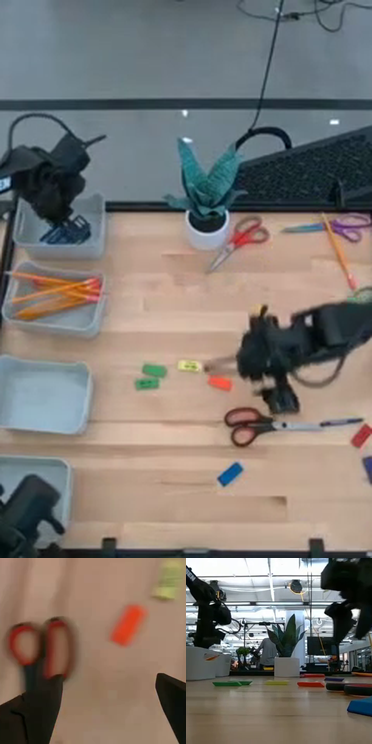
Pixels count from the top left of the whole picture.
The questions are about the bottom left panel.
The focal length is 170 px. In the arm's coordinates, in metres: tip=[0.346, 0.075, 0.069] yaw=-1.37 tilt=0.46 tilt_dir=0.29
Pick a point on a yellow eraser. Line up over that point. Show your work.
Yellow eraser: at (169, 578)
Where the gripper would land: (105, 675)
Gap right in the image: about 0.075 m
Gap up in the image: about 0.110 m
Image right, in the arm's axes = (cos(yaw), sin(yaw)) = (cos(-1.37), sin(-1.37)) = (0.199, -0.980)
Image up, in the arm's axes = (-sin(yaw), cos(yaw)) = (0.980, 0.199)
Move = gap right * image right + gap up * image up = 0.075 * (0.199, -0.980) + 0.110 * (0.980, 0.199) = (0.123, -0.052) m
New position = tip + move = (0.346, 0.075) + (0.123, -0.052) = (0.469, 0.023) m
Distance to move = sqrt(0.123^2 + (-0.052)^2) = 0.134 m
Lined up already (within 0.02 m)? 0.134 >= 0.02, so no
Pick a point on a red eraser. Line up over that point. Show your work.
Red eraser: at (128, 624)
Where the gripper would land: (105, 675)
Gap right in the image: about 0.026 m
Gap up in the image: about 0.056 m
Image right, in the arm's axes = (cos(yaw), sin(yaw)) = (cos(-1.37), sin(-1.37)) = (0.199, -0.980)
Image up, in the arm's axes = (-sin(yaw), cos(yaw)) = (0.980, 0.199)
Move = gap right * image right + gap up * image up = 0.026 * (0.199, -0.980) + 0.056 * (0.980, 0.199) = (0.060, -0.014) m
New position = tip + move = (0.346, 0.075) + (0.060, -0.014) = (0.406, 0.061) m
Distance to move = sqrt(0.060^2 + (-0.014)^2) = 0.062 m
Lined up already (within 0.02 m)? 0.062 >= 0.02, so no
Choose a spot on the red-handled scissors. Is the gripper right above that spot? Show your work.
Red-handled scissors: at (43, 653)
Where the gripper would land: (105, 675)
Gap right in the image: about -0.069 m
Gap up in the image: about 0.023 m
Image right, in the arm's axes = (cos(yaw), sin(yaw)) = (cos(-1.37), sin(-1.37)) = (0.199, -0.980)
Image up, in the arm's axes = (-sin(yaw), cos(yaw)) = (0.980, 0.199)
Move = gap right * image right + gap up * image up = -0.069 * (0.199, -0.980) + 0.023 * (0.980, 0.199) = (0.009, 0.072) m
New position = tip + move = (0.346, 0.075) + (0.009, 0.072) = (0.355, 0.147) m
Distance to move = sqrt(0.009^2 + 0.072^2) = 0.073 m
Lined up (within 0.02 m)? 0.073 >= 0.02, so no
